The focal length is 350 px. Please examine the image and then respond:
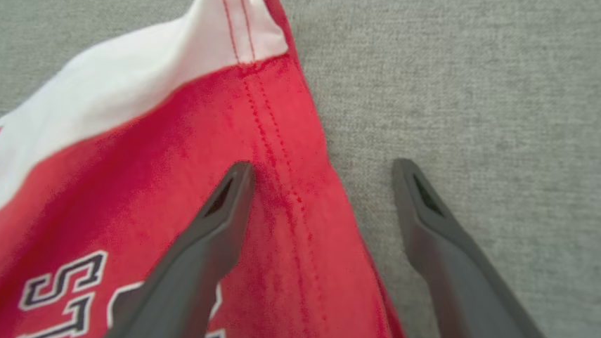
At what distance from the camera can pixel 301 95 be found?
10.9cm

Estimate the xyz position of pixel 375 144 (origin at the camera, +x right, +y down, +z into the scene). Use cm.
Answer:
(2.2, -0.7, 10.2)

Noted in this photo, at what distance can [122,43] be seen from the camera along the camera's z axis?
0.328ft

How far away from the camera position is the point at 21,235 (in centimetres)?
9.6

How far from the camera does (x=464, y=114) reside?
98mm

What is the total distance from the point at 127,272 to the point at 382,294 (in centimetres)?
7.1

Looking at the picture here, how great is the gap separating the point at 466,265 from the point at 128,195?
3.71 inches

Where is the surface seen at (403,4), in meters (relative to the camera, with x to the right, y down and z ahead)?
(0.036, -0.057, 0.116)

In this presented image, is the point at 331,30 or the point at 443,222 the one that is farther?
the point at 331,30

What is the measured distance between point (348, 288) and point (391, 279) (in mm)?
13

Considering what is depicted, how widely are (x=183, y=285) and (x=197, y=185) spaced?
4.1 centimetres

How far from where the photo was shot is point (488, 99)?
0.322 ft

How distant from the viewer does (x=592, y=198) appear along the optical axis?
8.5 centimetres

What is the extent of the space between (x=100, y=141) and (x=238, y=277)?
0.175 feet

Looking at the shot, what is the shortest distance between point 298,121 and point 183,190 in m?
0.041

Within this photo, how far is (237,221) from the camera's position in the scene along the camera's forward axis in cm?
8.9

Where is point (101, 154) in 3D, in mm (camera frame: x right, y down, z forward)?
(-56, -4, 98)

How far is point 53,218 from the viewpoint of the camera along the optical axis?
0.325ft

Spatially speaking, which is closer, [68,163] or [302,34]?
[68,163]

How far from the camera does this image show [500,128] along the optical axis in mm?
95
